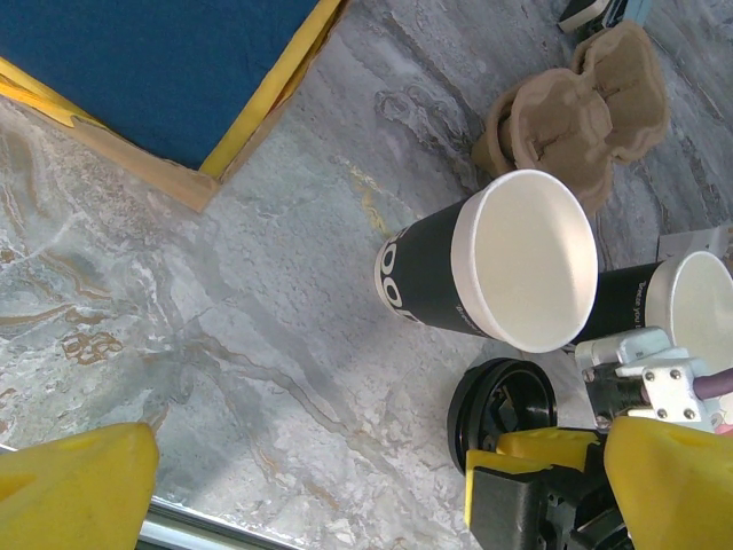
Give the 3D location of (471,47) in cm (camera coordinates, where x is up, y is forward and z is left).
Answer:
(18.0, 35.3, -7.8)

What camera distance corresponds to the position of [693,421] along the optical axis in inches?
6.38

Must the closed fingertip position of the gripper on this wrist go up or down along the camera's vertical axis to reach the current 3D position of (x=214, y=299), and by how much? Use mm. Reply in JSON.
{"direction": "up", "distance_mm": 22}

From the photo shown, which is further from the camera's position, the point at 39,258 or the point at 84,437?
the point at 39,258

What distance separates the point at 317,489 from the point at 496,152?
242 millimetres

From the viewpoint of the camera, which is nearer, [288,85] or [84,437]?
[84,437]

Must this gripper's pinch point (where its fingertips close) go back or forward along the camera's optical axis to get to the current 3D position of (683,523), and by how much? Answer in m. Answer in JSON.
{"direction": "back", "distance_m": 0.022}

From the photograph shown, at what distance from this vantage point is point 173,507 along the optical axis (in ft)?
0.756

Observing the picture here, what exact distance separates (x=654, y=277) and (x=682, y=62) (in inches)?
14.80

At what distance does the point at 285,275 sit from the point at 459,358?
14.2 cm

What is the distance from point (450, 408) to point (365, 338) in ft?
0.251

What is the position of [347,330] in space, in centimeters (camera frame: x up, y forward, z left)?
(-3.5, 28.5, 1.6)

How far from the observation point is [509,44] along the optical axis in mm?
373

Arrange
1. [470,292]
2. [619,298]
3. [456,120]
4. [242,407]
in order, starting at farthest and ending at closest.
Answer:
[456,120]
[619,298]
[242,407]
[470,292]

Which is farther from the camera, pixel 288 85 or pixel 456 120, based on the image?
pixel 456 120

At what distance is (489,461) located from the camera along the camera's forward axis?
0.239 metres

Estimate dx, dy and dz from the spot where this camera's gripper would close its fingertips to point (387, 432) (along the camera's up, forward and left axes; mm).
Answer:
(-68, 201, -9)

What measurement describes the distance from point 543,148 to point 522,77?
70 millimetres

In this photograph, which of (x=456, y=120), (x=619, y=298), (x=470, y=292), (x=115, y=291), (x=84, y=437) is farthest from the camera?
(x=456, y=120)

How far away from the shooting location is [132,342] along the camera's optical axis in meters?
0.226

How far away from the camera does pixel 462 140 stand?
0.342m

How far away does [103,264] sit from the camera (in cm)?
22.2

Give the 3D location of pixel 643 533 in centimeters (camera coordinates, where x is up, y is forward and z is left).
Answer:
(-4.7, 8.2, -5.0)

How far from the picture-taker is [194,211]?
0.245m

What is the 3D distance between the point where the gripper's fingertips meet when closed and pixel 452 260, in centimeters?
12.7

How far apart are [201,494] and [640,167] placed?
0.482m

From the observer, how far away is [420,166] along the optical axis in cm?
32.1
